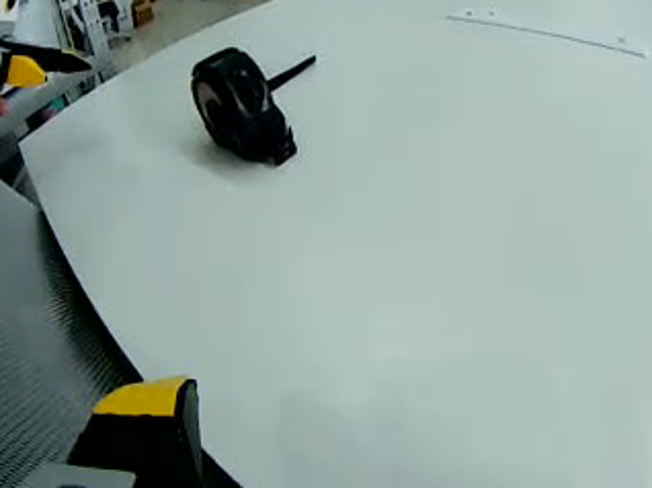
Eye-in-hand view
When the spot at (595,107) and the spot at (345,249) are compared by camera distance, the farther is the spot at (595,107).
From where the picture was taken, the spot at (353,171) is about 33 cm away.
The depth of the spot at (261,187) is 34 cm.
